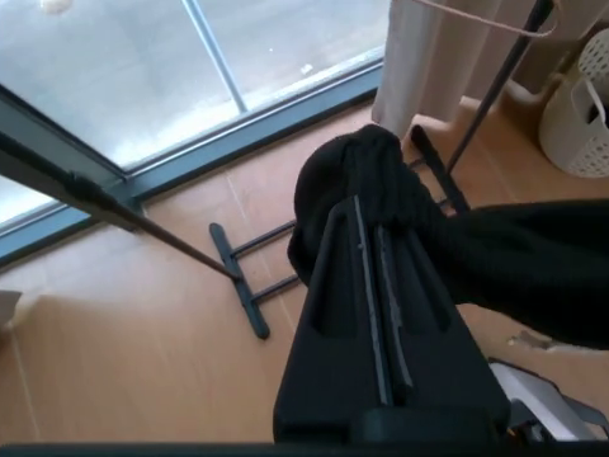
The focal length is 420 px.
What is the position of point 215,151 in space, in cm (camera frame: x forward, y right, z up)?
(140.2, -29.4, 25.7)

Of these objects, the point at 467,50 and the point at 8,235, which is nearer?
the point at 467,50

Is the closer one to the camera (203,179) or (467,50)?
(467,50)

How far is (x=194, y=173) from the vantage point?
1.412 metres

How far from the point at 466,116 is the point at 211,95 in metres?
0.855

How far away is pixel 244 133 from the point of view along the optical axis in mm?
1410

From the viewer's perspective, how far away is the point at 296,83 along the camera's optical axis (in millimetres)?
1443

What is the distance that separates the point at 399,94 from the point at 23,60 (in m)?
0.900

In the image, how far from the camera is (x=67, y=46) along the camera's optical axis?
992 mm

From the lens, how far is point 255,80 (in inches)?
53.80

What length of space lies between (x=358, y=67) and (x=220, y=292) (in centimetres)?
89.3

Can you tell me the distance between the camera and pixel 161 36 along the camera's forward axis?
1.073m

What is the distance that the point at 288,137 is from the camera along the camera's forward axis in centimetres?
143.0

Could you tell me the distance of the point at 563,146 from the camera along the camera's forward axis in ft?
3.885

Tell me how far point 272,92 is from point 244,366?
2.981 ft

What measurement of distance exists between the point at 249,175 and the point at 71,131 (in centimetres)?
52.4

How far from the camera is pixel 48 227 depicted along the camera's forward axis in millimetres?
1402

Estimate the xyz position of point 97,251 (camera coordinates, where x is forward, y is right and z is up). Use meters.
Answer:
(1.408, -0.678, -0.077)

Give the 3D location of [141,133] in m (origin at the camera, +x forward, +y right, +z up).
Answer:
(1.366, -0.520, 0.305)

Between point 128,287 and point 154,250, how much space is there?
5.47 inches
